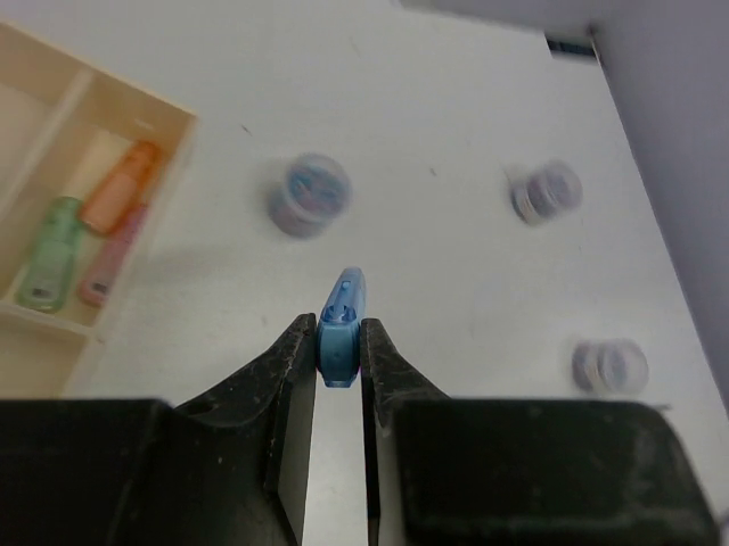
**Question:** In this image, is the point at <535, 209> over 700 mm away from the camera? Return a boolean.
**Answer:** False

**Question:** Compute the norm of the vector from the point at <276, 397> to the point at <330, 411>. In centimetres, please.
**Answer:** 30.7

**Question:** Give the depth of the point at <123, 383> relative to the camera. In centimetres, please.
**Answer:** 32.1

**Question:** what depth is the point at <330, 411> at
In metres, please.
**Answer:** 0.375

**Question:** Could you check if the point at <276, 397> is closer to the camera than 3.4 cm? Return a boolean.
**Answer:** False

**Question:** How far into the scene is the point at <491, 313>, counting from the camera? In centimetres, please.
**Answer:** 48.1

